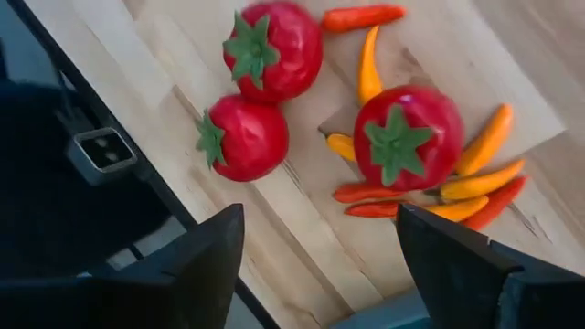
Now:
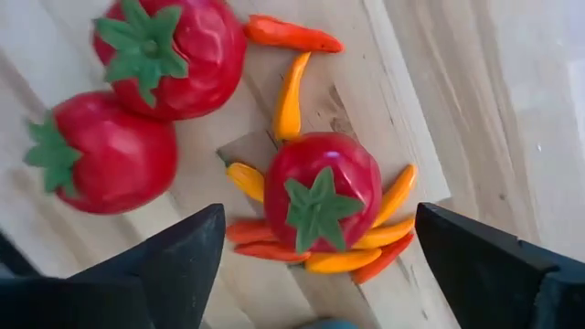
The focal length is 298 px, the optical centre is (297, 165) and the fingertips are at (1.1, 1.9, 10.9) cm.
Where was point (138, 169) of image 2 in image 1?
[261, 141]
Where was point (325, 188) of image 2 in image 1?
[399, 124]
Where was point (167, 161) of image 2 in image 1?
[279, 134]
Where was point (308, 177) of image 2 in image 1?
[383, 119]
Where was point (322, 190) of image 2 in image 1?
[397, 127]
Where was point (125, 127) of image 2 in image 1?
[249, 112]
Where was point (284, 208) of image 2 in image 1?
[368, 151]
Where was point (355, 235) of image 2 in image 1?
[438, 166]
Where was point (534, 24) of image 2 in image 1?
out of view
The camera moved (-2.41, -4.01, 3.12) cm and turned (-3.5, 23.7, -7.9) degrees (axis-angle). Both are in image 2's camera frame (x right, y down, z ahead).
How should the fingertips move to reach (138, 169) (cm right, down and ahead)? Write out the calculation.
Match in image 1: (261, 141)
Lens distortion: small
Without the rotation = (261, 141) rotated by (3.5, -23.7, 7.9) degrees = (126, 102)
Shift in y = 102 - 169 = -67 px
Pixels from centre = 102 - 165 = -63 px
Depth = (focal length * move down - pixels from centre * move ahead) / shift = (298 * (-4.01) - (-63) * 3.12) / (-67) = (-1194.98 - (-196.56)) / (-67) = -998.42 / (-67) = 14.9 cm
Right of the camera = (x - centre x) * depth / focal length = (138 - 297) * 14.9 / 298 = -7.9 cm
Down from the camera = (y - centre y) * depth / focal length = (169 - 165) * 14.9 / 298 = 0.2 cm
From the fingertips = (right, down, depth) - fingertips = (-7.9, 0.2, 14.9) - (1.1, 1.9, 10.9) = (-9.0, -1.7, 4.0) cm
If I closed now, would that point be between the fingertips? no
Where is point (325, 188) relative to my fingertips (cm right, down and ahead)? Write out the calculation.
Match in image 1: (399, 124)
Lens distortion: small
Without the rotation = (399, 124) rotated by (3.5, -23.7, 7.9) degrees = (278, 113)
Shift in y = 113 - 188 = -75 px
Pixels from centre = 113 - 165 = -52 px
Depth = (focal length * move down - pixels from centre * move ahead) / shift = (298 * (-4.01) - (-52) * 3.12) / (-75) = (-1194.98 - (-162.24)) / (-75) = -1032.74 / (-75) = 13.8 cm
Right of the camera = (x - centre x) * depth / focal length = (325 - 297) * 13.8 / 298 = 1.3 cm
Down from the camera = (y - centre y) * depth / focal length = (188 - 165) * 13.8 / 298 = 1.1 cm
From the fingertips = (right, down, depth) - fingertips = (1.3, 1.1, 13.8) - (1.1, 1.9, 10.9) = (0.2, -0.8, 2.9) cm
If I closed now, would that point be between the fingertips? no
